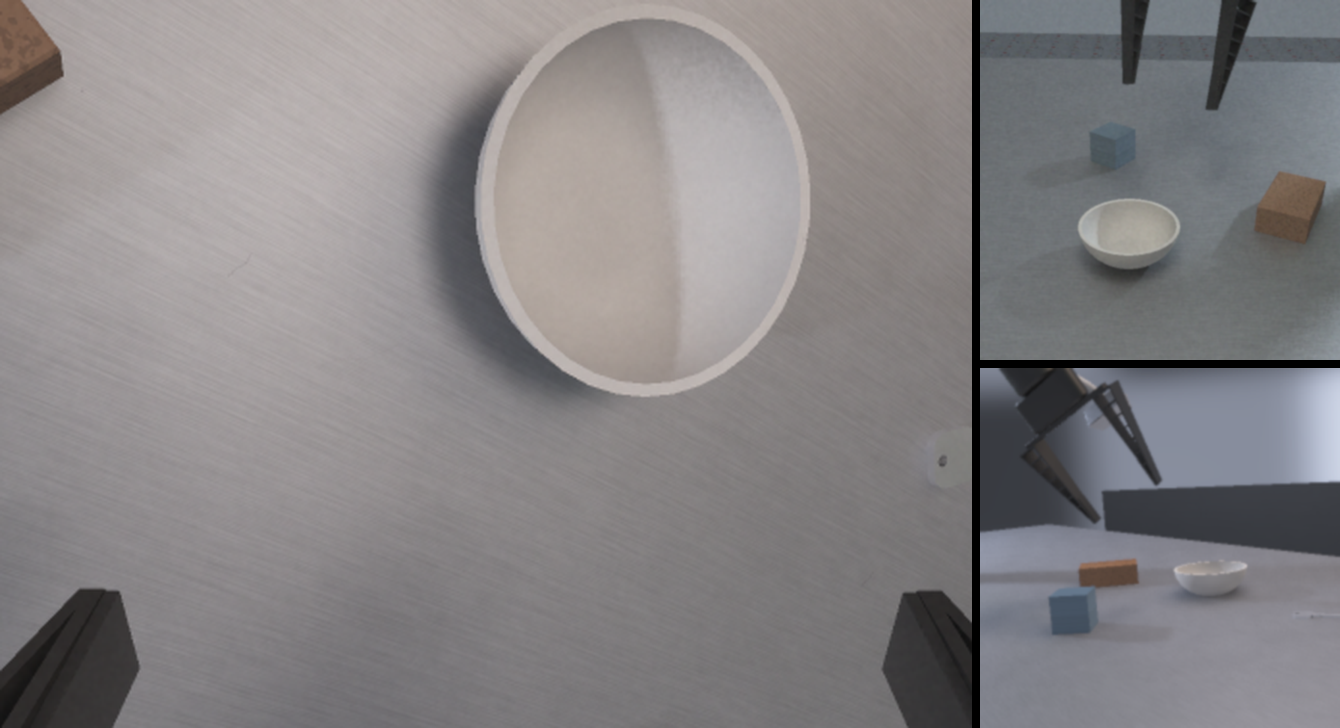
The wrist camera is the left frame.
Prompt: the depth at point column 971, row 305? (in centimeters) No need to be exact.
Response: 30 cm

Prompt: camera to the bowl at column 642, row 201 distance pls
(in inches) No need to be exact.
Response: 10 in

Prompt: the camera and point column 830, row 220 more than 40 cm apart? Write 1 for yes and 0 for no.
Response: 0

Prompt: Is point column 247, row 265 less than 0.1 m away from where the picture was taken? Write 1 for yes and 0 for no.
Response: 0

